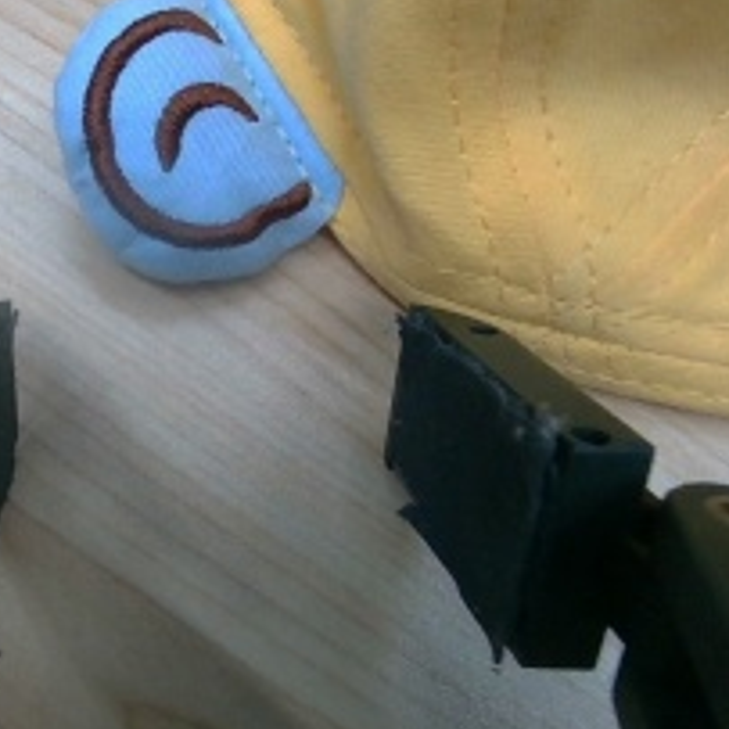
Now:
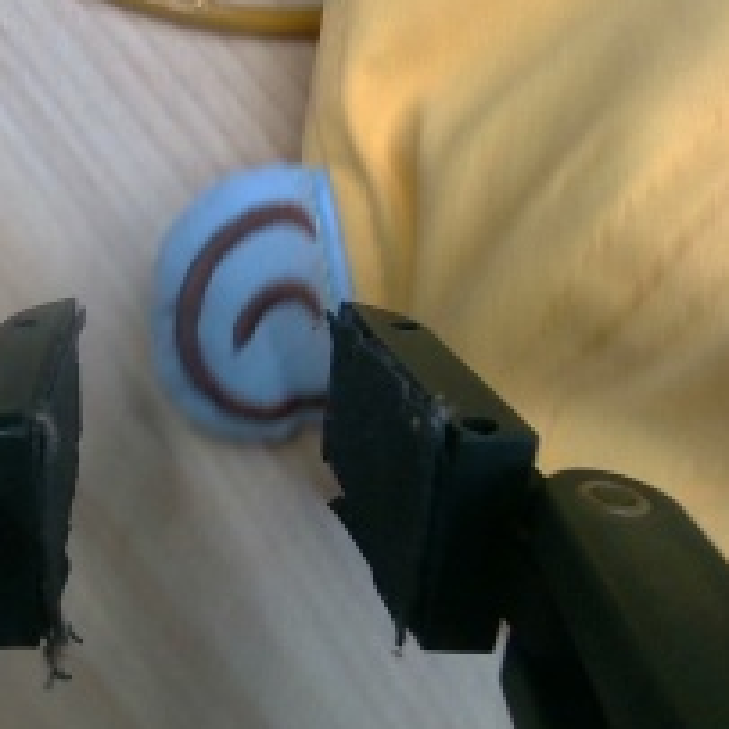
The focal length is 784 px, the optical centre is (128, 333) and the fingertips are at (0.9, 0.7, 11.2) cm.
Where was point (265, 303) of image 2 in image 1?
[183, 112]
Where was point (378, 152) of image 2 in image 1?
out of view
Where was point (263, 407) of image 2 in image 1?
[223, 226]
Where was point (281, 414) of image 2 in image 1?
[250, 236]
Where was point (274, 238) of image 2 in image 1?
[172, 47]
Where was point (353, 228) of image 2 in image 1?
[258, 20]
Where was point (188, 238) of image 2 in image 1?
[77, 73]
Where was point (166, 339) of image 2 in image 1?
[91, 185]
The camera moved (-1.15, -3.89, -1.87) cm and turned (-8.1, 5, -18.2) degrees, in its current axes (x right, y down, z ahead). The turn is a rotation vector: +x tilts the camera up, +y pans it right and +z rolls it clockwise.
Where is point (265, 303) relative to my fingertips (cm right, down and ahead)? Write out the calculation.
In image 1: (183, 112)
Lens distortion: small
With the camera's turn undone = (183, 112) rotated by (8.1, -5, 18.2) degrees = (204, 9)
Parallax in y = 9 - 303 = -294 px
Pixels from centre = 9 - 333 = -324 px
Depth = (focal length * move down - pixels from centre * move ahead) / parallax = (784 * (-3.89) - (-324) * (-1.87)) / (-294) = (-3049.76 - 605.88) / (-294) = -3655.64 / (-294) = 12.4 cm
Right of the camera = (x - centre x) * depth / focal length = (265 - 128) * 12.4 / 784 = 2.2 cm
Down from the camera = (y - centre y) * depth / focal length = (303 - 333) * 12.4 / 784 = -0.5 cm
Offset = (right, down, depth) - fingertips = (2.2, -0.5, 12.4) - (0.9, 0.7, 11.2) = (1.3, -1.2, 1.2) cm
If I closed now, would that point be between the fingertips? maybe
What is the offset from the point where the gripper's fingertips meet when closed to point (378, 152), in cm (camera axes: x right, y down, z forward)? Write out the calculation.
In image 1: out of view, so can't triangulate
Depth ≈ 14.4 cm
Right of the camera = (x - centre x) * depth / focal length = (378 - 128) * 14.4 / 784 = 4.6 cm
Down from the camera = (y - centre y) * depth / focal length = (152 - 333) * 14.4 / 784 = -3.3 cm
Offset = (right, down, depth) - fingertips = (4.6, -3.3, 14.4) - (0.9, 0.7, 11.2) = (3.7, -4.0, 3.2) cm
If I closed now, would that point be between the fingertips? no
